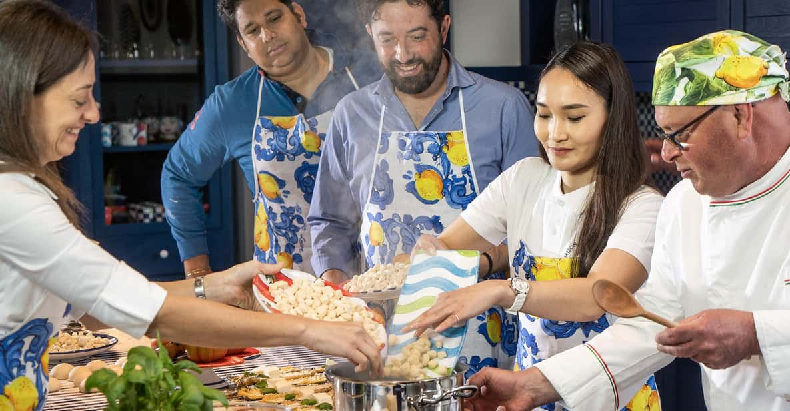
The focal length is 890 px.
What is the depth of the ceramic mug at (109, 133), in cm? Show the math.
Endpoints: (108, 122), (108, 147)
Physical size ≈ 11.3 cm
Apparent size = 147 - 122 = 25 px
Depth = focal length * physical size / apparent size = 890 * 11.3 / 25 = 402.3 cm
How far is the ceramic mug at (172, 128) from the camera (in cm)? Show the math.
Endpoints: (171, 116), (171, 141)
Physical size ≈ 12.0 cm
Apparent size = 141 - 116 = 25 px
Depth = focal length * physical size / apparent size = 890 * 12.0 / 25 = 427.2 cm
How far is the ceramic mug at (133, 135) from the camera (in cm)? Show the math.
Endpoints: (116, 133), (147, 133)
Physical size ≈ 14.4 cm
Apparent size = 147 - 116 = 31 px
Depth = focal length * physical size / apparent size = 890 * 14.4 / 31 = 413.4 cm
